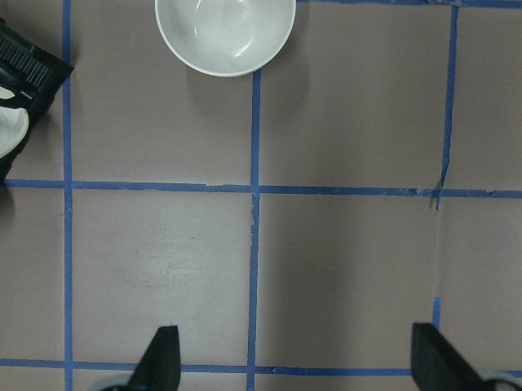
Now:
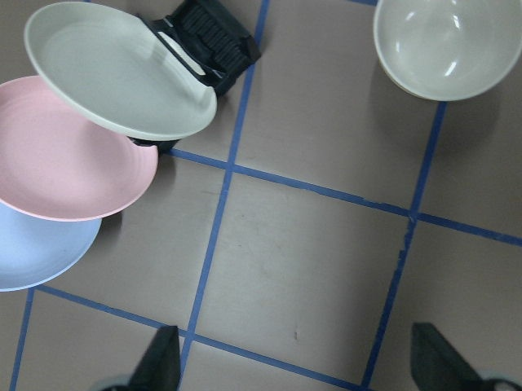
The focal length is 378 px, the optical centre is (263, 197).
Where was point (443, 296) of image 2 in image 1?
[301, 259]
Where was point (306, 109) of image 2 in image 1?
[129, 111]
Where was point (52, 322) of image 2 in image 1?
out of view
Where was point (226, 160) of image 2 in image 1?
[62, 178]
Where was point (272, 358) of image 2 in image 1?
hidden
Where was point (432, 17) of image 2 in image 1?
[222, 1]
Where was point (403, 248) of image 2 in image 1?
[253, 223]
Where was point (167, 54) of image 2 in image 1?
out of view
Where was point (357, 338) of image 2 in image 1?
[234, 321]
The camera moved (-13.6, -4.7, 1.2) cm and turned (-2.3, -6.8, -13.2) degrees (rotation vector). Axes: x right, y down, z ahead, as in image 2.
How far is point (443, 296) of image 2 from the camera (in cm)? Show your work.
Match in image 1: (301, 259)
Lens distortion: small
With the camera's turn undone = (301, 259) rotated by (2.3, 6.8, 13.2) degrees = (333, 257)
Parallax in x = 333 - 443 = -110 px
Pixels from centre = 333 - 263 = 70 px
Depth = (focal length × move right - pixels from centre × move ahead) / parallax = (378 × (-13.6) - 70 × 1.2) / (-110) = (-5140.8 - 84) / (-110) = -5224.8 / (-110) = 47.5 cm
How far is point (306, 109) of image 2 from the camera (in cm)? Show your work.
Match in image 1: (129, 111)
Lens distortion: small
With the camera's turn undone = (129, 111) rotated by (2.3, 6.8, 13.2) degrees = (200, 75)
Parallax in x = 200 - 306 = -106 px
Pixels from centre = 200 - 263 = -63 px
Depth = (focal length × move right - pixels from centre × move ahead) / parallax = (378 × (-13.6) - (-63) × 1.2) / (-106) = (-5140.8 - (-75.6)) / (-106) = -5065.2 / (-106) = 47.8 cm
